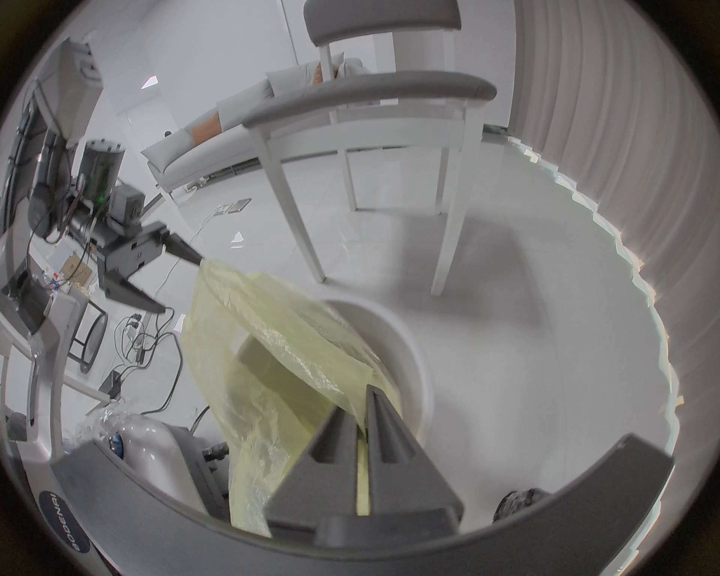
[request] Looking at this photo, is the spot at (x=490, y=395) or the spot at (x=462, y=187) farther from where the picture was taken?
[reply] The spot at (x=490, y=395)
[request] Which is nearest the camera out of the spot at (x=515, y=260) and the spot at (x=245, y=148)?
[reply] The spot at (x=515, y=260)
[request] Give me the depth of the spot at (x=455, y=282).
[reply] 19.5 inches
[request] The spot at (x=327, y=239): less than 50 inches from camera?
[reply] Yes
